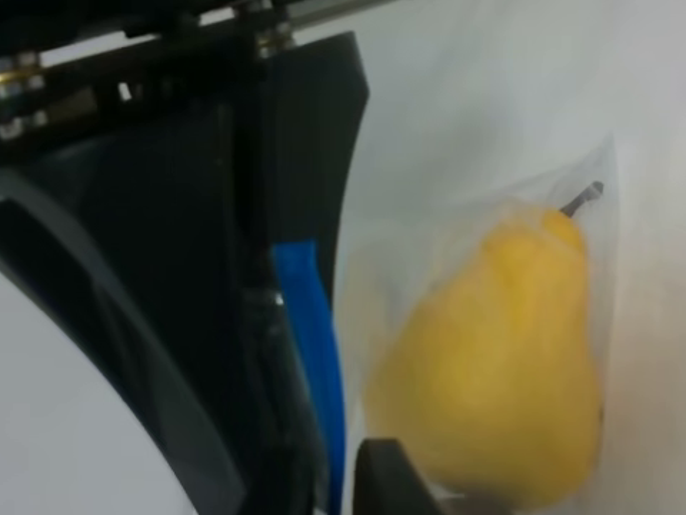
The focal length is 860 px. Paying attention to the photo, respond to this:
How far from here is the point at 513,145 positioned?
12.18 inches

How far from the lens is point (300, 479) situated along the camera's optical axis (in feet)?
0.347

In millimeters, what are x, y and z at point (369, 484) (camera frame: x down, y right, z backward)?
(28, 3, -105)

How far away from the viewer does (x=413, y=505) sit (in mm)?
99

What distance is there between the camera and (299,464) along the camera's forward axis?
0.361 feet

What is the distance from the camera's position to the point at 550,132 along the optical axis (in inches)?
11.84

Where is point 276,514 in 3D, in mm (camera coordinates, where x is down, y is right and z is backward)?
(29, -8, -97)

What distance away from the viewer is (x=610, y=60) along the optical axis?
0.291 m

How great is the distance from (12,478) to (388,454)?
1.160 ft

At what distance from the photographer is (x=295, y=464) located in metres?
0.110

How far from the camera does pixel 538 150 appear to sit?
0.303 meters

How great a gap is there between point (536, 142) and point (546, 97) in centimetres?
1.5

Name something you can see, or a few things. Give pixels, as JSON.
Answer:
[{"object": "zipper strip", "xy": [312, 325]}, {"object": "yellow pear", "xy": [498, 374]}]
